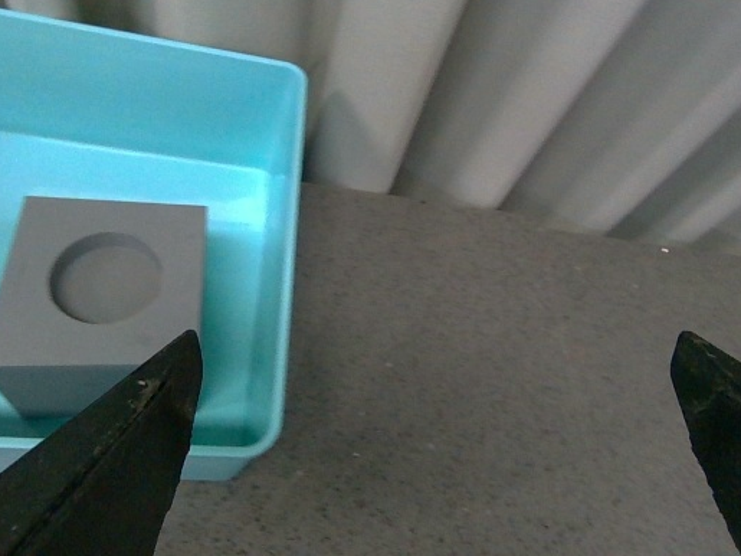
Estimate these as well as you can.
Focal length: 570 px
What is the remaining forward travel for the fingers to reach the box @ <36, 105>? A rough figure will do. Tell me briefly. 29 cm along the approach axis.
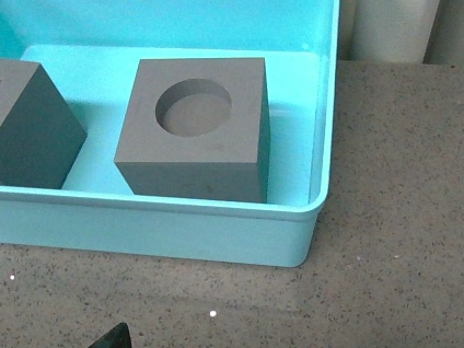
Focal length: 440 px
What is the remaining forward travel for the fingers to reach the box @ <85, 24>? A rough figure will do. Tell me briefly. 38 cm along the approach axis.
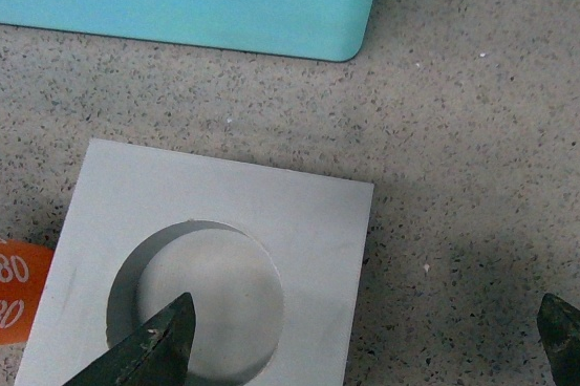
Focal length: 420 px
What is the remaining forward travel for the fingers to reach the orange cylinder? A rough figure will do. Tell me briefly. 6 cm along the approach axis.
